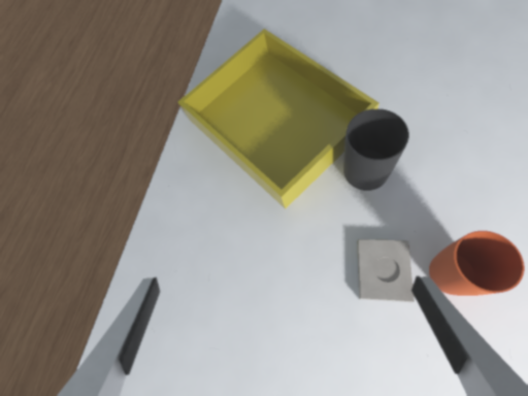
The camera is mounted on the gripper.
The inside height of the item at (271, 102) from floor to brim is 3.6 cm.
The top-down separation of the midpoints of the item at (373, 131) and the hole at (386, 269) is 12.3 cm.
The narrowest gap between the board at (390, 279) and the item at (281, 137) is 8.8 cm.
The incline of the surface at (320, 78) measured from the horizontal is 90 deg.
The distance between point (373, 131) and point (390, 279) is 16.4 cm.
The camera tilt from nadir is 23 deg.
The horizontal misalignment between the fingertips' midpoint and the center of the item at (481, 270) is 15.5 cm.
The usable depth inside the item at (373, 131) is 7.8 cm.
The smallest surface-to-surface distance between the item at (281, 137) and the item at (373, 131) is 0.8 cm.
